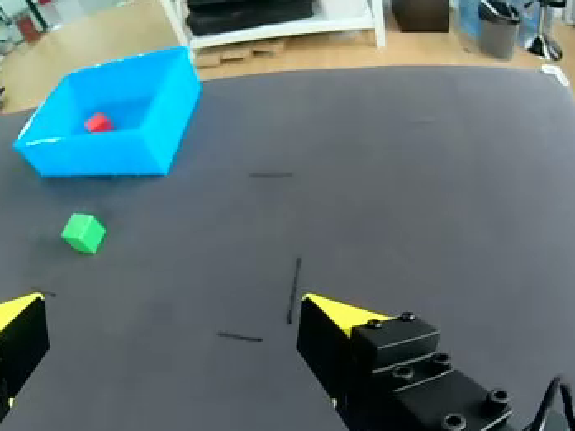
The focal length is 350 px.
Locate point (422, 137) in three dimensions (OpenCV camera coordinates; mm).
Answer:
(148, -76, 350)

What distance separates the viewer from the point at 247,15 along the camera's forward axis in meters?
1.637

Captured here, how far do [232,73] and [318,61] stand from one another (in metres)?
0.465

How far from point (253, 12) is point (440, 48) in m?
1.023

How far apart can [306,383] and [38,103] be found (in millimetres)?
2675

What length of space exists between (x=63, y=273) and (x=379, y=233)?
1.052ft

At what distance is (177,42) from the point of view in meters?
2.040

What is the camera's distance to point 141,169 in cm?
36.9

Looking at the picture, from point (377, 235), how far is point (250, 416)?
177 mm

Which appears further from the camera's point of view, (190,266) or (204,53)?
(204,53)

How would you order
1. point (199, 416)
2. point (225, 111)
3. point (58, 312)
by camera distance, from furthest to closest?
point (225, 111)
point (58, 312)
point (199, 416)

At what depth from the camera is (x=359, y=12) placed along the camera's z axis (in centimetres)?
157.1

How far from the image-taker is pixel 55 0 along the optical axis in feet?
9.204

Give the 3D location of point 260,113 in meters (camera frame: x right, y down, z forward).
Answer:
(-0.030, -0.124, 0.412)

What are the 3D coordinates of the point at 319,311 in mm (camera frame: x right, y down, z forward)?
(11, 30, 108)

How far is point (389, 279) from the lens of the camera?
10.82 inches

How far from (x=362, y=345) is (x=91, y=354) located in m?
0.280

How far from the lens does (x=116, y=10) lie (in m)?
2.778

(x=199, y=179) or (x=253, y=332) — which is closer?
(x=253, y=332)

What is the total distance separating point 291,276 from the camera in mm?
290

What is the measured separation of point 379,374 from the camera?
0.251ft

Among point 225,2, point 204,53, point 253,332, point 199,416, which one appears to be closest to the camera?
point 199,416

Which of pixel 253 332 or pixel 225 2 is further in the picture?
pixel 225 2
